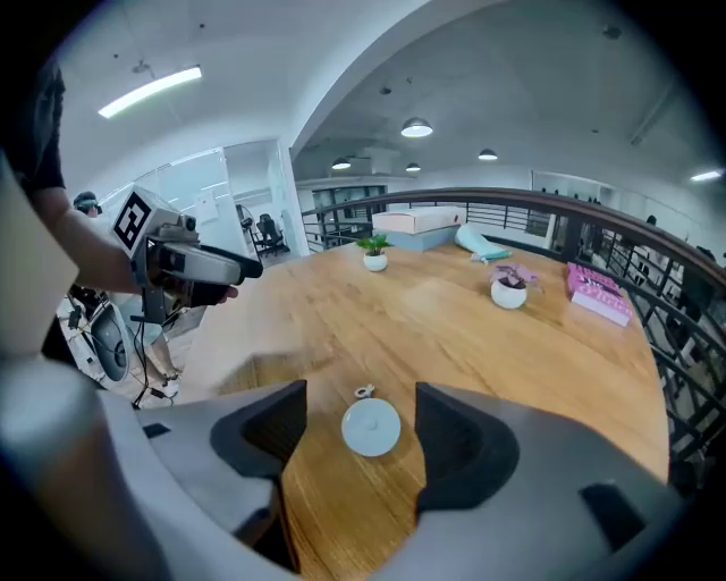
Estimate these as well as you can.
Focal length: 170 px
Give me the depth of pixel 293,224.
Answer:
2.744 meters
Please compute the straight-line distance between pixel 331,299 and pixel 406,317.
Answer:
0.157 meters
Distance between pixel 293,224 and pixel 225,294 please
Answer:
3.021 meters
